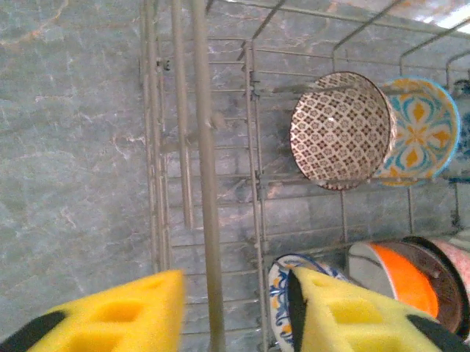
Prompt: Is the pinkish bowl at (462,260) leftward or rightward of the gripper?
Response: right

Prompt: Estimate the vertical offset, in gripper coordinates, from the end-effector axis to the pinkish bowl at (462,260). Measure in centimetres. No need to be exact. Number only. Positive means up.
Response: -13

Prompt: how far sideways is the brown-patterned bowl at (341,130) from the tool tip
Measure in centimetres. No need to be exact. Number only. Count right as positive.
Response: 11

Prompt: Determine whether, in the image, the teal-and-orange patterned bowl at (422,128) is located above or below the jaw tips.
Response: Above.

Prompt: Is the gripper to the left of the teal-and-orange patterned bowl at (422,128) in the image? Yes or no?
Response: Yes.

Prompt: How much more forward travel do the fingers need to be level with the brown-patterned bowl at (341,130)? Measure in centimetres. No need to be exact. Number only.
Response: 23

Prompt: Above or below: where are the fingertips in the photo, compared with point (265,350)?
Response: Above.

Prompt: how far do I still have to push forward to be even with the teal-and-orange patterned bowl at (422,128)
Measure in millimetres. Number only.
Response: 249

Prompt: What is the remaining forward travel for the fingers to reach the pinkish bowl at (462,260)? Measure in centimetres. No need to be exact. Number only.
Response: 16

